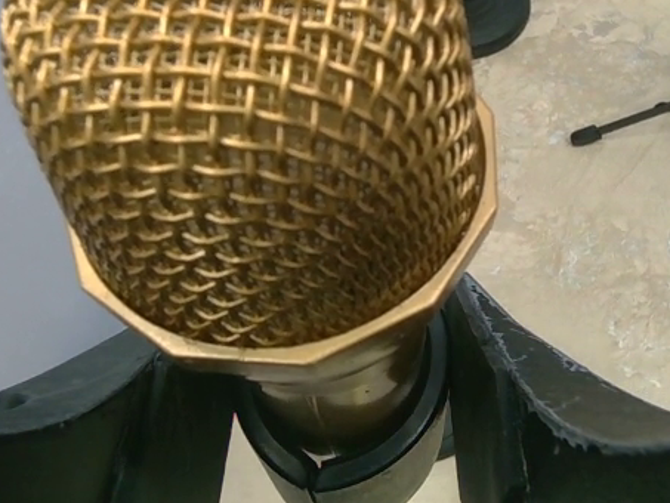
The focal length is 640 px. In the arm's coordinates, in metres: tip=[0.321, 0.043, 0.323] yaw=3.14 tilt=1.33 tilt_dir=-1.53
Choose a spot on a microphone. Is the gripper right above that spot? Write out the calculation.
Microphone: pixel (255, 116)
Going straight down, the gripper lands at: (346, 281)
Gap right in the picture ≈ 0.008 m (measured parallel to the ground, though from here the point appears left of the landing spot)
Gap up in the picture ≈ -0.013 m (measured parallel to the ground, though from here the point appears above the landing spot)
Picture right, in the arm's axes = (cos(yaw), sin(yaw)) = (cos(3.14), sin(3.14)) = (-1.000, 0.002)
Picture up, in the arm's axes = (-sin(yaw), cos(yaw)) = (-0.002, -1.000)
Move = gap right × picture right + gap up × picture up = 0.008 × (-1.000, 0.002) + (-0.013) × (-0.002, -1.000) = (-0.008, 0.013) m
New position = tip + move = (0.321, 0.043) + (-0.008, 0.013) = (0.313, 0.056) m
Length of the move = √((-0.008)² + 0.013²) = 0.015 m
Lined up (within 0.02 m)? 0.015 < 0.02, so yes
